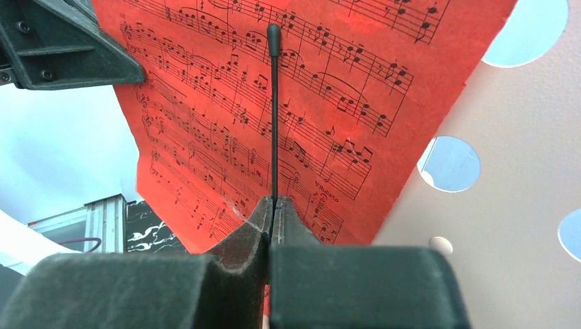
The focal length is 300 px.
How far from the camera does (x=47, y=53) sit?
202 millimetres

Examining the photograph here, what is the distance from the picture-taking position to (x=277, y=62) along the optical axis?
131 millimetres

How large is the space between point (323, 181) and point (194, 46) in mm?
102

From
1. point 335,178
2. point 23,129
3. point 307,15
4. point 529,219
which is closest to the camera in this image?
point 529,219

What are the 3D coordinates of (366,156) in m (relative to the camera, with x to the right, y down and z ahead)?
(0.031, -0.005, 0.121)

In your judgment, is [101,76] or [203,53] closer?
[203,53]

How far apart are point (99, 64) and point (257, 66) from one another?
0.130m

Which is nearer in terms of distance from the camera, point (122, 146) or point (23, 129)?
point (23, 129)

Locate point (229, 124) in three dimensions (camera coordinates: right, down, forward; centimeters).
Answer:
(-3.5, -2.5, 17.0)

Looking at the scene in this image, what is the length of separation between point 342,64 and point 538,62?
0.059 meters

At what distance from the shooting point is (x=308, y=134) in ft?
0.443

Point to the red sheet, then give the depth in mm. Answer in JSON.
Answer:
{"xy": [205, 102], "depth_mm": 175}

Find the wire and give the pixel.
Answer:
(273,203)

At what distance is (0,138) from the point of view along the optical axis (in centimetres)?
63.4

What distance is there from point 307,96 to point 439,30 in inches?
2.18

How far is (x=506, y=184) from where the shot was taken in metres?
0.091

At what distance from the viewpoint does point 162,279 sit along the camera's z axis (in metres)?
0.031

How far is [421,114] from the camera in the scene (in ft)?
0.333

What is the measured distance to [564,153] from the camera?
3.10 inches
